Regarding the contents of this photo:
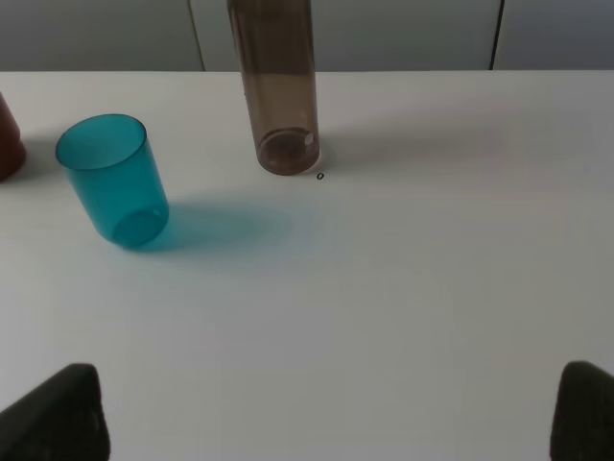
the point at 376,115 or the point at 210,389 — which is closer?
the point at 210,389

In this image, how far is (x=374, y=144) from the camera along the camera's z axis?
479 millimetres

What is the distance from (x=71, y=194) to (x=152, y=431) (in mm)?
217

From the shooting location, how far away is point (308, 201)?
17.33 inches

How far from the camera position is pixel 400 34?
62.0cm

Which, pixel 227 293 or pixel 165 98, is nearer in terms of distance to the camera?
pixel 227 293

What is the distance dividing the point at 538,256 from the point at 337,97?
229mm

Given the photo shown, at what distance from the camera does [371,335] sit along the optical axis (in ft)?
1.176

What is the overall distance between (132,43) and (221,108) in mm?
215

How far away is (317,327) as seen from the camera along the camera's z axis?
0.365 metres

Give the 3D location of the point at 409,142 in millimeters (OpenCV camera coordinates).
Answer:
(82, -73, 478)

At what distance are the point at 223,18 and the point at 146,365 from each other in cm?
40.9

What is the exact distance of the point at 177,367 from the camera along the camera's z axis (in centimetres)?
35.3

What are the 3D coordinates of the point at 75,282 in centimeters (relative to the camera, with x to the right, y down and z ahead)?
(-15.9, 3.5, 40.2)

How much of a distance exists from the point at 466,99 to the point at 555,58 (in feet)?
0.588

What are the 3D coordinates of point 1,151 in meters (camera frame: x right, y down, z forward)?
(-0.244, -0.064, 0.469)

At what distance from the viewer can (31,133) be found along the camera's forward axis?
1.692 feet

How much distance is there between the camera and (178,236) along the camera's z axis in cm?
42.5

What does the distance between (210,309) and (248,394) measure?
6.7cm

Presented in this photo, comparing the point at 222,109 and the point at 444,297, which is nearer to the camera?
the point at 444,297

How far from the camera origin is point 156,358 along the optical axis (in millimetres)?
358
